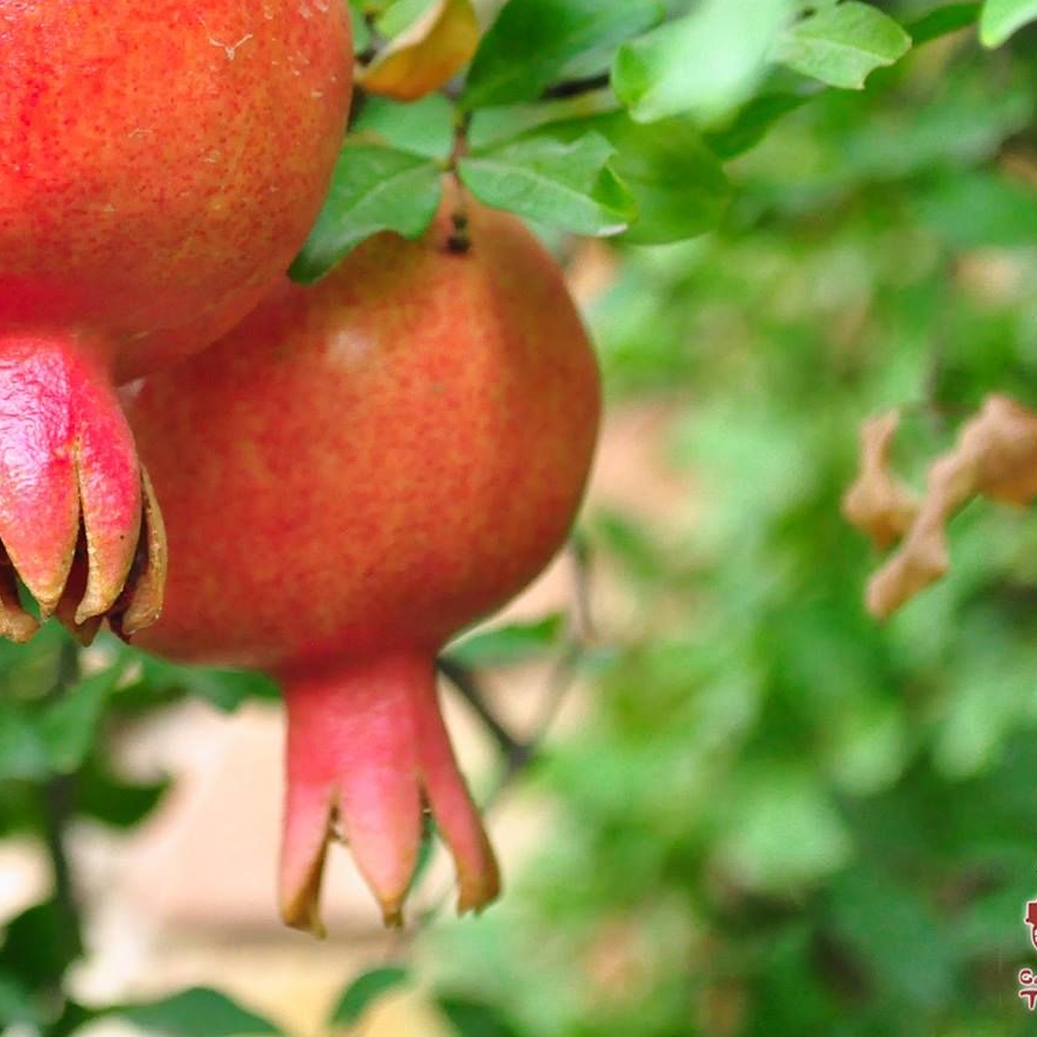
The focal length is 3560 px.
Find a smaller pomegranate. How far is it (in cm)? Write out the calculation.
Position in the image: (374, 523)
Endpoints: (305, 925), (442, 216)
Apparent size = √((442 - 305)² + (925 - 216)²) = 722 px
Physical size ≈ 10.2 cm
Distance = focal length × physical size / apparent size = 3560 × 10.2 / 722 = 50.3 cm
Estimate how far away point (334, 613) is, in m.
0.498
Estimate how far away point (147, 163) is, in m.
0.434
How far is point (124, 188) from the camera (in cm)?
43.4
